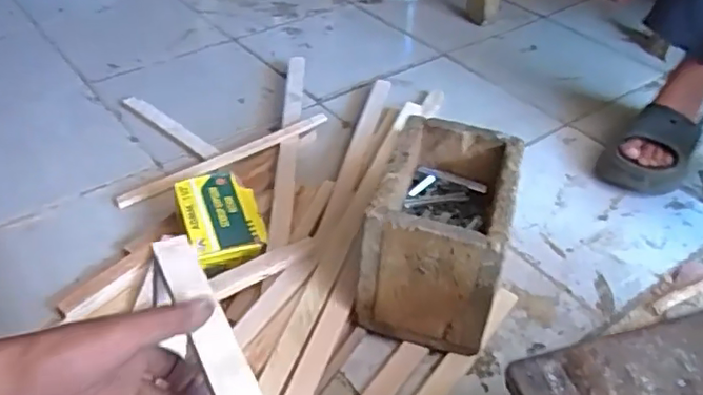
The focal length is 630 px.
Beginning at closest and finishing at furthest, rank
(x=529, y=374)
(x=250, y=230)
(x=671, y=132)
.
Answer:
1. (x=529, y=374)
2. (x=250, y=230)
3. (x=671, y=132)

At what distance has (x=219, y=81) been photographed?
111.8 cm

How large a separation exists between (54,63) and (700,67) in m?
1.08

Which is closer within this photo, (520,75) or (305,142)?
(305,142)

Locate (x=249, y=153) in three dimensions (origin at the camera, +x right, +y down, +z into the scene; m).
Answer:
(-0.149, -0.064, 0.931)

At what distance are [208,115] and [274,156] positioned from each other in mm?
217

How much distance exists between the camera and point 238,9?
4.396ft

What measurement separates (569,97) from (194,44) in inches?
27.96

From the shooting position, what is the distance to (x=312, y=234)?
0.78 m

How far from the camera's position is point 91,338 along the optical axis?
0.35 metres

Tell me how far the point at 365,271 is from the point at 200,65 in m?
0.69

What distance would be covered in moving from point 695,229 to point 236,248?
617mm

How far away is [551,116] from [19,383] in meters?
0.93

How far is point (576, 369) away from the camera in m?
0.42

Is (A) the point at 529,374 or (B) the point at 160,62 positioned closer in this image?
(A) the point at 529,374

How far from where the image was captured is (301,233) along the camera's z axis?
2.608 ft

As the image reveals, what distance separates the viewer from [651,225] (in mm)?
865

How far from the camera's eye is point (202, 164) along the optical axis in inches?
36.32

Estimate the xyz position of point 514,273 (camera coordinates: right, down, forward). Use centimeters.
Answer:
(20.3, 9.5, 78.9)

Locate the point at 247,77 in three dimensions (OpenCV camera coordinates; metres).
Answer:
(-0.187, -0.217, 1.141)

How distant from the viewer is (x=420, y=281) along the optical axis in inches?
24.85

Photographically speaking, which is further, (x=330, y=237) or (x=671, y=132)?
(x=671, y=132)

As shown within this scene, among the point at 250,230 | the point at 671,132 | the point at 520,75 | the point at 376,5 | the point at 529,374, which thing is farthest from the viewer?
the point at 376,5
